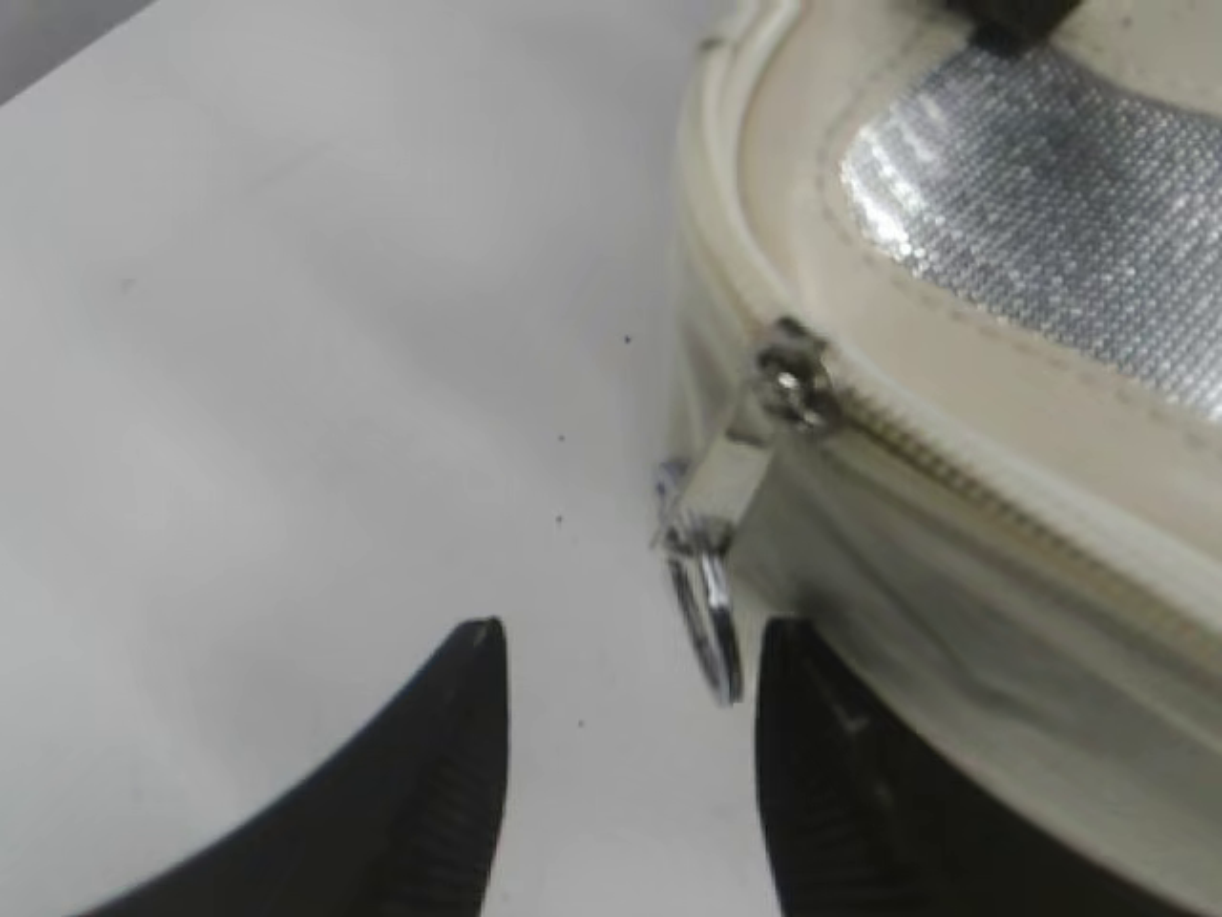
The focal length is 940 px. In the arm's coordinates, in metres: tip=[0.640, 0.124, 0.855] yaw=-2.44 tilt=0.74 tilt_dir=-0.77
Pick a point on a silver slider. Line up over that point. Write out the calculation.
Silver slider: at (793, 383)
Spot straight below the gripper: (664, 741)
Offset right in the picture ≈ 0.018 m
Offset up in the picture ≈ 0.028 m
Picture right, in the arm's axes = (cos(yaw), sin(yaw)) = (cos(-2.44), sin(-2.44)) = (-0.764, -0.645)
Picture up, in the arm's axes = (-sin(yaw), cos(yaw)) = (0.645, -0.764)
Move = offset right × picture right + offset up × picture up = 0.018 × (-0.764, -0.645) + 0.028 × (0.645, -0.764) = (0.004, -0.033) m
New position = tip + move = (0.640, 0.124) + (0.004, -0.033) = (0.644, 0.091) m
Distance to move = √(0.004² + (-0.033)²) = 0.033 m
Lined up before the move (within 0.02 m)? 0.033 ≥ 0.02, so no
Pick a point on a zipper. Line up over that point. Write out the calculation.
Zipper: at (955, 480)
Spot straight below the gripper: (664, 741)
Offset right in the picture ≈ 0.032 m
Offset up in the picture ≈ 0.016 m
Picture right, in the arm's axes = (cos(yaw), sin(yaw)) = (cos(-2.44), sin(-2.44)) = (-0.764, -0.645)
Picture up, in the arm's axes = (-sin(yaw), cos(yaw)) = (0.645, -0.764)
Move = offset right × picture right + offset up × picture up = 0.032 × (-0.764, -0.645) + 0.016 × (0.645, -0.764) = (-0.014, -0.033) m
New position = tip + move = (0.640, 0.124) + (-0.014, -0.033) = (0.626, 0.091) m
Distance to move = √((-0.014)² + (-0.033)²) = 0.036 m
Lined up before the move (within 0.02 m)? 0.036 ≥ 0.02, so no
